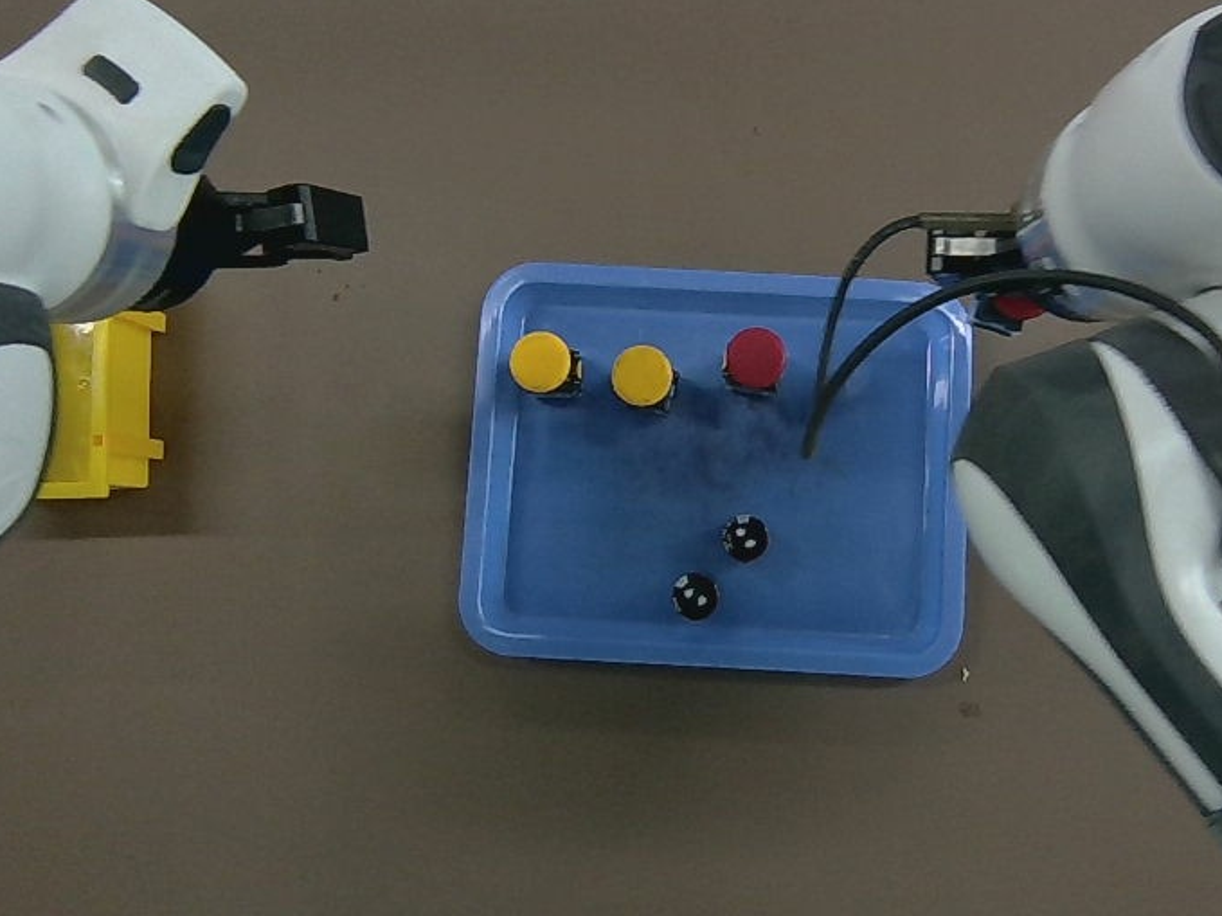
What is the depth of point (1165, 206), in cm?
38.0
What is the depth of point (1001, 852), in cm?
81.8
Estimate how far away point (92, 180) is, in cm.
42.9
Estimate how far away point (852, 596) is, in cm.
84.3
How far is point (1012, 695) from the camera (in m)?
0.838
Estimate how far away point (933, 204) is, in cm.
87.6
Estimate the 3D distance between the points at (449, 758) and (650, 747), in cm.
13.7
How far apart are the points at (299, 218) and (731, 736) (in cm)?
46.2
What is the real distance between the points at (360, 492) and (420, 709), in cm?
15.4
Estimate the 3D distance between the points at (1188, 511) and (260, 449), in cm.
66.6
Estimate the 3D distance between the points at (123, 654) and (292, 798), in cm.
15.2
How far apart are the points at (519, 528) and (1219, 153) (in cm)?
59.2
